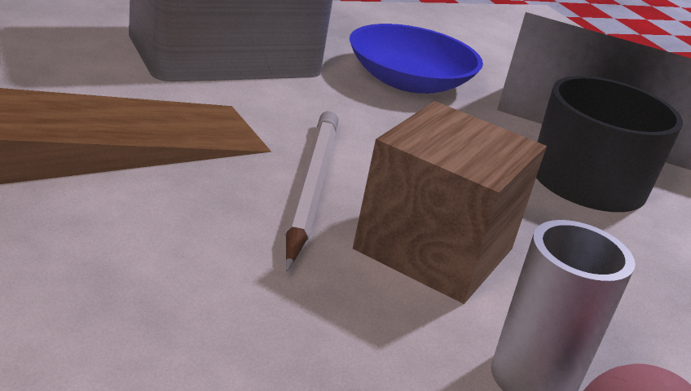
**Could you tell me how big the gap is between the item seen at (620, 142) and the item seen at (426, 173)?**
5.9 cm

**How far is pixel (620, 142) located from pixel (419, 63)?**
16.1 cm

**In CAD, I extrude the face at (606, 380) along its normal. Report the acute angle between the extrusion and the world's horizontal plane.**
40 degrees

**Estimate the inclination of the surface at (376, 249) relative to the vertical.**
0 degrees

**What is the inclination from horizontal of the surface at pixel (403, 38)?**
53 degrees

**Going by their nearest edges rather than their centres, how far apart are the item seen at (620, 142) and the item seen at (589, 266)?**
11.5 cm

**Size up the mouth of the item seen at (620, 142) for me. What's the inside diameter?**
5.6 cm

